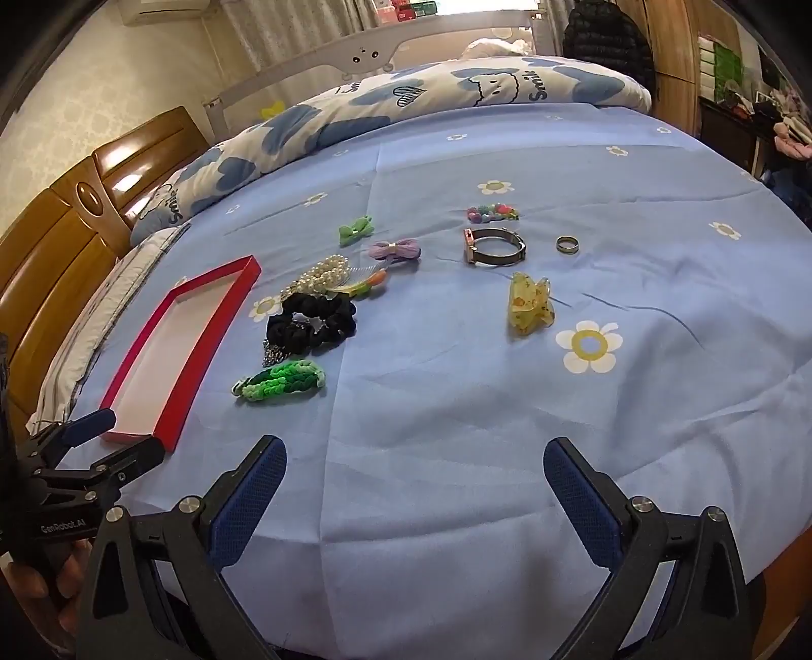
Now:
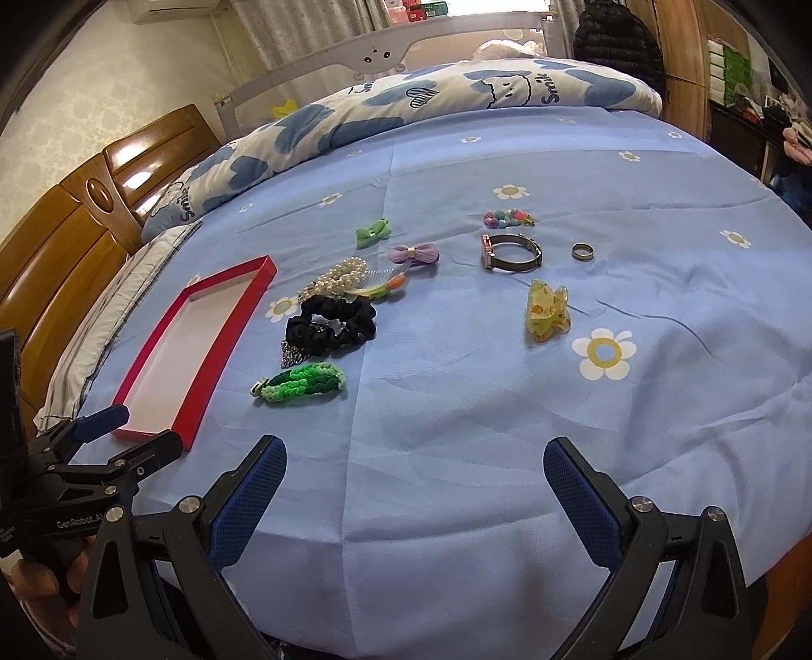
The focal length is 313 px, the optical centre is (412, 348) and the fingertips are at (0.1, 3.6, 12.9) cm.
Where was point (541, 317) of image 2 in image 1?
[523, 309]
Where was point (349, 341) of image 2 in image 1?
[329, 338]
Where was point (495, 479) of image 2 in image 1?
[476, 478]
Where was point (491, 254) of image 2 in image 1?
[473, 248]
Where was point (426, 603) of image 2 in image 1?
[409, 605]
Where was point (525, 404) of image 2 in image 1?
[507, 400]
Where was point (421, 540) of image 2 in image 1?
[402, 541]
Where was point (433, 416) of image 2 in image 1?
[412, 413]
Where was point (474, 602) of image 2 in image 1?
[457, 604]
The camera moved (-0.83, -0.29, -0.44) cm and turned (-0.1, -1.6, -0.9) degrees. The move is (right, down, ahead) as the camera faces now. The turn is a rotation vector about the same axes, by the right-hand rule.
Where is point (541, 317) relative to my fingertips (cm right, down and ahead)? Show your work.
In image 1: (523, 309)
Lens distortion: small
Corrected for the turn = (523, 309) rotated by (0.1, 1.6, 0.9) degrees = (534, 310)
Disparity in x = 534 - 541 = -7 px, too small to triangulate
Estimated depth ≈ 20.4 cm
Right of the camera ≈ 8.9 cm
Down from the camera ≈ -2.2 cm
Offset = (right, down, depth) - fingertips = (8.9, -2.2, 20.4) - (0.1, 3.6, 12.9) = (8.8, -5.8, 7.5) cm
Between the fingers? no
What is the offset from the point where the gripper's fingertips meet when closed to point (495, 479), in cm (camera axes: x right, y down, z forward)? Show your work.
In image 1: (476, 478)
Lens distortion: too large to triangulate
Estimated depth ≈ 15.8 cm
Right of the camera ≈ 4.6 cm
Down from the camera ≈ 7.2 cm
Offset = (right, down, depth) - fingertips = (4.6, 7.2, 15.8) - (0.1, 3.6, 12.9) = (4.5, 3.6, 2.9) cm
Between the fingers? no
